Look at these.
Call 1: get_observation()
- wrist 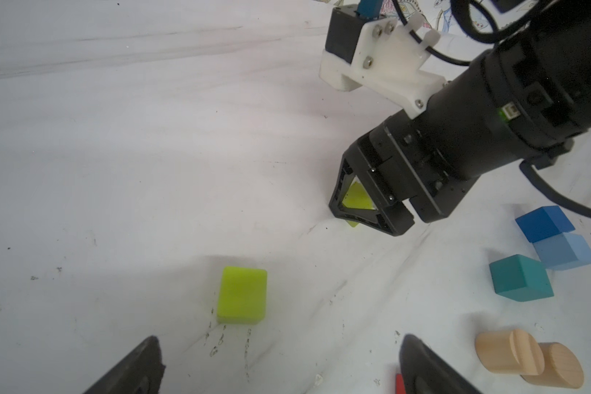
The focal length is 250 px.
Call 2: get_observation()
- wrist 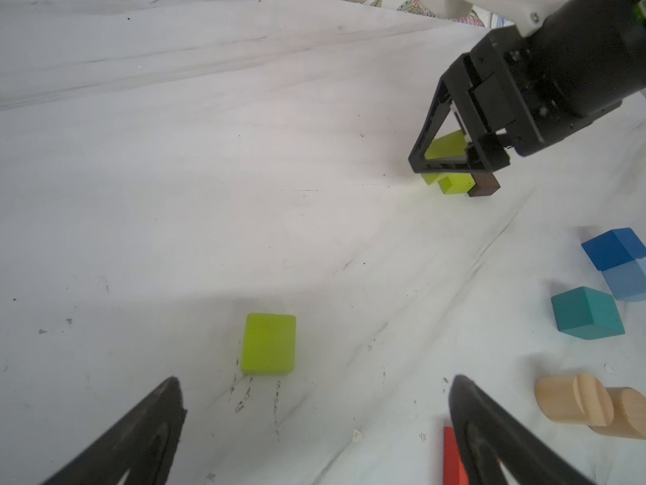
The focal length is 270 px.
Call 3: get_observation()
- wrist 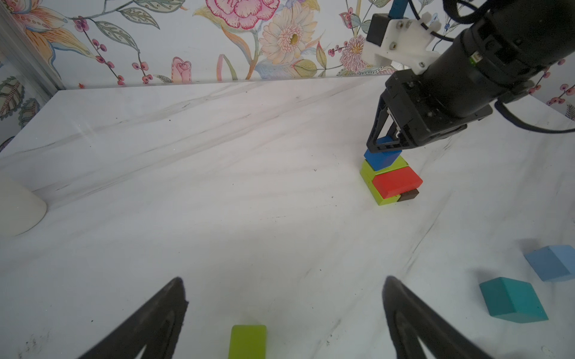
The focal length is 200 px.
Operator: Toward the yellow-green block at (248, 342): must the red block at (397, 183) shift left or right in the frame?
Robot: left
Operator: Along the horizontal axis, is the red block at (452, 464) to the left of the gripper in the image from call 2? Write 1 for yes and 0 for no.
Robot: 0
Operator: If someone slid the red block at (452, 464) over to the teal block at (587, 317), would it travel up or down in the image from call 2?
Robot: up
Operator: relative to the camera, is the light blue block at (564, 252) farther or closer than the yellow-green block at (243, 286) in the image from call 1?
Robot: farther
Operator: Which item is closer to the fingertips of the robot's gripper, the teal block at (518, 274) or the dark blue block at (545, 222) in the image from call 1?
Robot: the teal block
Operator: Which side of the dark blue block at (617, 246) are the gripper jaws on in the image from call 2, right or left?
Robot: left
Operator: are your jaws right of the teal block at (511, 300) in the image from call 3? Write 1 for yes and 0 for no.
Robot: 0
